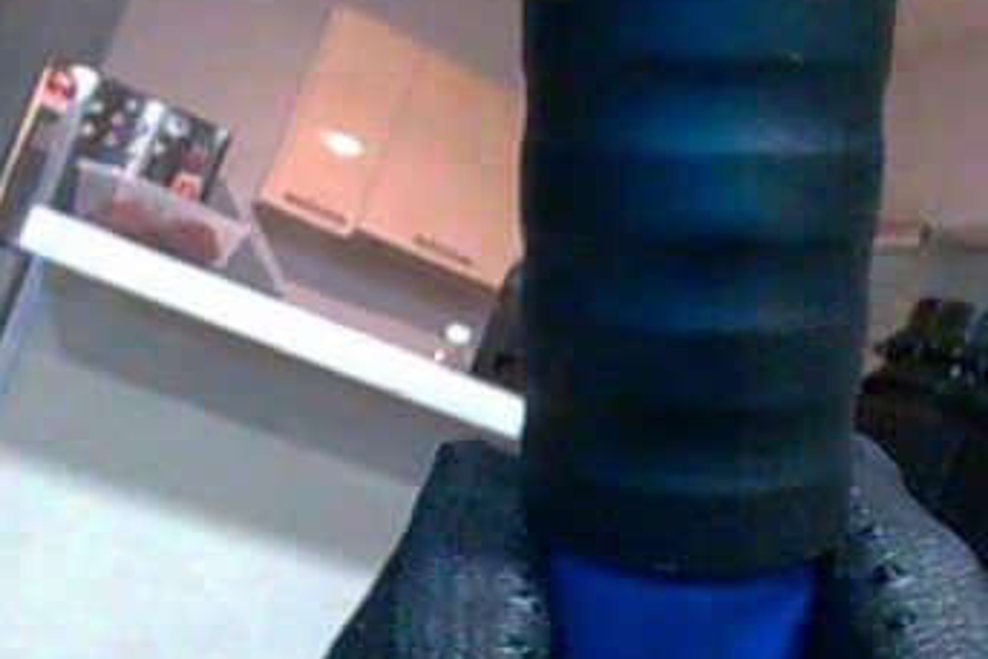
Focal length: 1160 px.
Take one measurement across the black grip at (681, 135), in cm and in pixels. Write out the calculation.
Real size ≈ 2.1 cm
Edges: (529, 132), (880, 141)
Size in the image = √((880 - 529)² + (141 - 132)²) = 351 px
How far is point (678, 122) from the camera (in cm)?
6.3
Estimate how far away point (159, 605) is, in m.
1.091
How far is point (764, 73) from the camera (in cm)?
6.3
